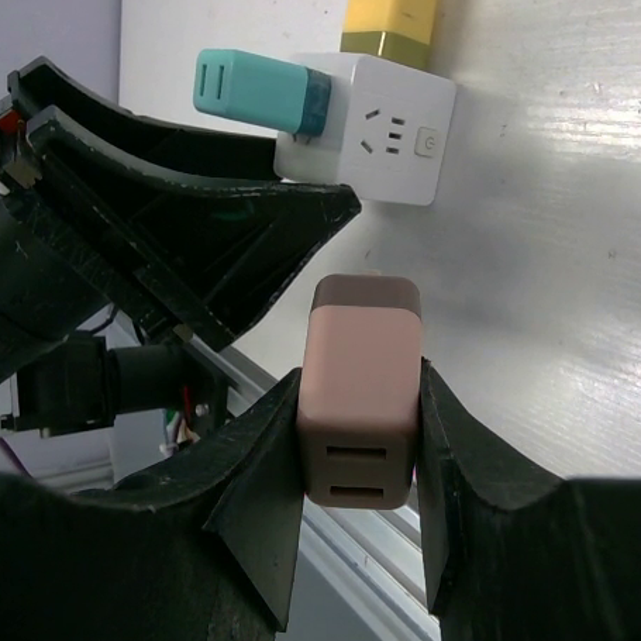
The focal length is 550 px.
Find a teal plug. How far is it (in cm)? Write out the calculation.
Location: (240, 86)
Edge pixels: (196, 76), (327, 106)
Size in the image = √((327 − 196)² + (106 − 76)²) = 134 px
Real size ≈ 5.4 cm
Depth = focal length × real size ÷ size in the image = 550 × 5.4 ÷ 134 = 22.2 cm
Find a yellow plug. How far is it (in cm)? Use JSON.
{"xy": [390, 13], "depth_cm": 24.3}
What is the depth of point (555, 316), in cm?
22.1
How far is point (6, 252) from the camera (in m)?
0.194
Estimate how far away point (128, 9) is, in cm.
65.6
